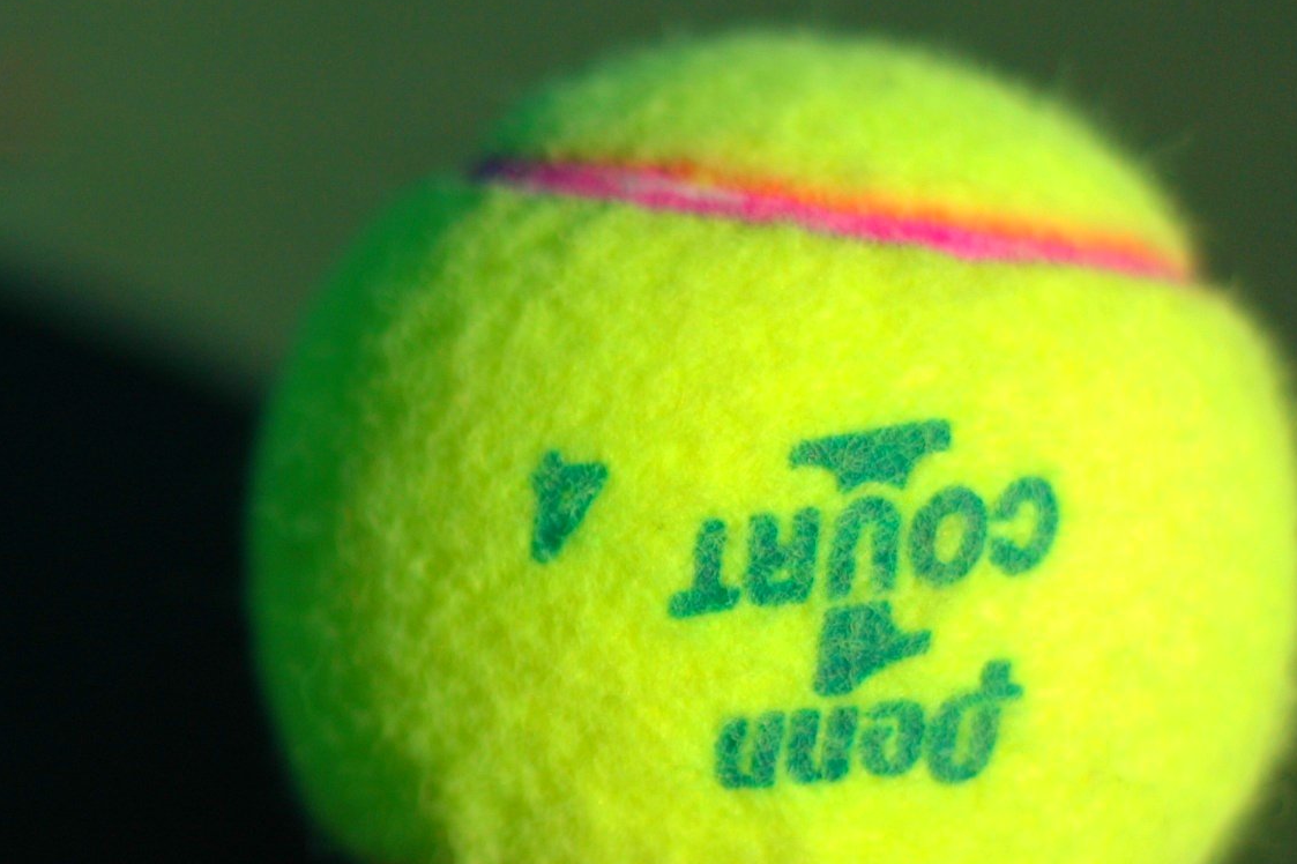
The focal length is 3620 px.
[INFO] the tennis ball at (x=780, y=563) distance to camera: 220 mm.
